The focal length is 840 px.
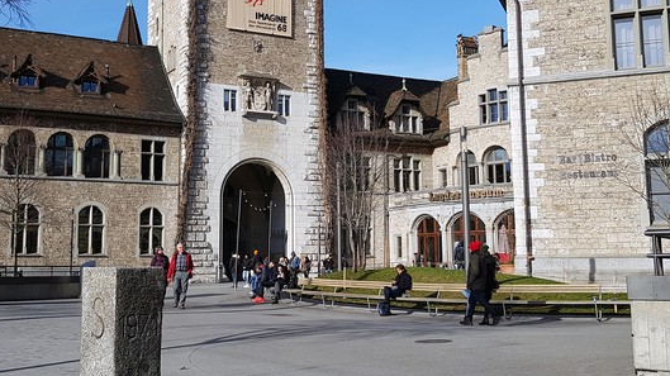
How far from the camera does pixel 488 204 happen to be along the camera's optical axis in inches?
1710

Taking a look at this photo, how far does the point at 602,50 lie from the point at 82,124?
25.0 m

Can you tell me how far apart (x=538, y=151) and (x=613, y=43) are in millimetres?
3672

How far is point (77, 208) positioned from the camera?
38.9 metres

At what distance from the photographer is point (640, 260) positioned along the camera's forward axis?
902 inches

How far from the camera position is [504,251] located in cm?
4348

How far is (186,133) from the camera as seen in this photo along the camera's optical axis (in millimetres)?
40936

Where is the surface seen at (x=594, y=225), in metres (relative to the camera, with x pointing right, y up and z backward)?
(7.17, -1.04, -23.52)

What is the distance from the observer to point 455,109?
164 ft

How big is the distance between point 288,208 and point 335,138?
5844 mm

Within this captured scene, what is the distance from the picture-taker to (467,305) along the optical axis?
1750 centimetres

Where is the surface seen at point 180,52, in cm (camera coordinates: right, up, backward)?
(-782, 686, -4185)

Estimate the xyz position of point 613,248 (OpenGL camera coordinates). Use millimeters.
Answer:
(7614, -1655, -23326)

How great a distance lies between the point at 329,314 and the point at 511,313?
4.73 m

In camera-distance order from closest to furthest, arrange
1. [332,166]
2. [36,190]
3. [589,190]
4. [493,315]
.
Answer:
[493,315] → [589,190] → [36,190] → [332,166]

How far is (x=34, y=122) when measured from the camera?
126 ft

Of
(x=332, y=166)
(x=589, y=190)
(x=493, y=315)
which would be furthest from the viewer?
(x=332, y=166)

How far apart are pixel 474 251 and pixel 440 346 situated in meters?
4.23

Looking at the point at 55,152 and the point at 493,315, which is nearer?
the point at 493,315

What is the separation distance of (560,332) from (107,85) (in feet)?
103

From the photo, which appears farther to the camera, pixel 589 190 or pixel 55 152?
pixel 55 152

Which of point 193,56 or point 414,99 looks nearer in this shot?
point 193,56

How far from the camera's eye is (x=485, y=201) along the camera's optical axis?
143 ft
